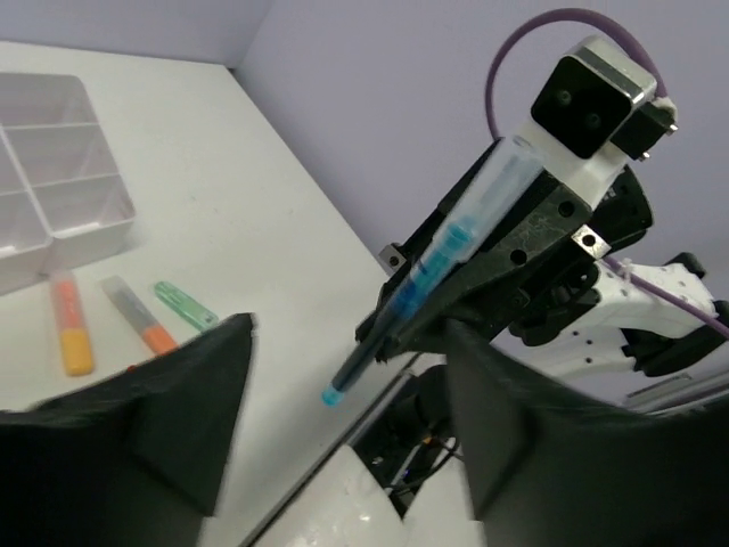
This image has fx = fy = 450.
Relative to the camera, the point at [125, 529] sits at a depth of 74 millimetres.
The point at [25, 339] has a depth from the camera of 420 millimetres.
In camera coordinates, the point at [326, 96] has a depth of 869 millimetres.
